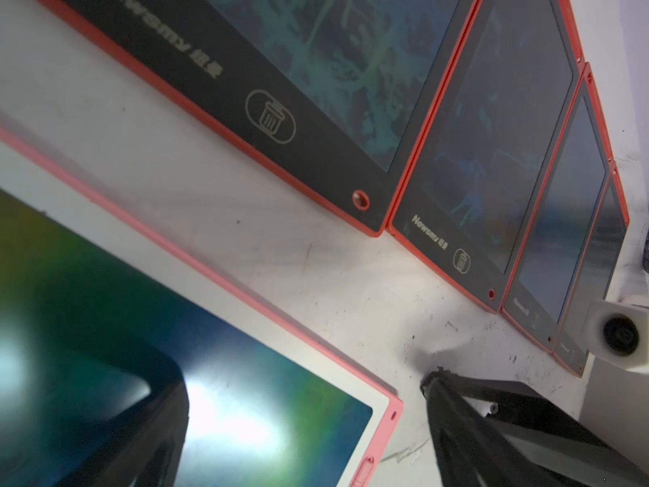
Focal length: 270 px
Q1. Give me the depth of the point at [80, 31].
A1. The camera is 6.5 cm from the point at [80, 31].

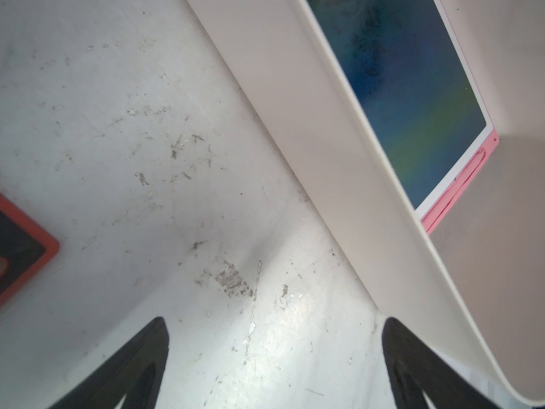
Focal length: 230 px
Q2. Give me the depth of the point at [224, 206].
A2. The camera is 13.2 cm from the point at [224, 206].

